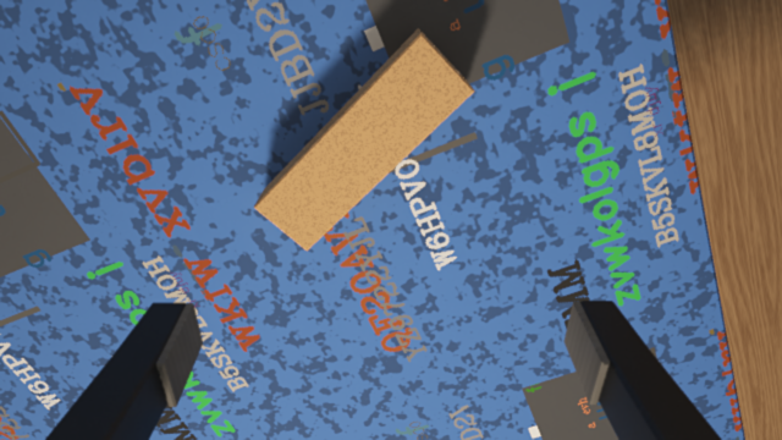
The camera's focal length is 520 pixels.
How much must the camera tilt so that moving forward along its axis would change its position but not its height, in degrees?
65
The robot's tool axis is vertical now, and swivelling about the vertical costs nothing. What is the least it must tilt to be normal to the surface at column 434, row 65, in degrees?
0
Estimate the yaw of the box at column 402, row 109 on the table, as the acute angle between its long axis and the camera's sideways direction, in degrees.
45
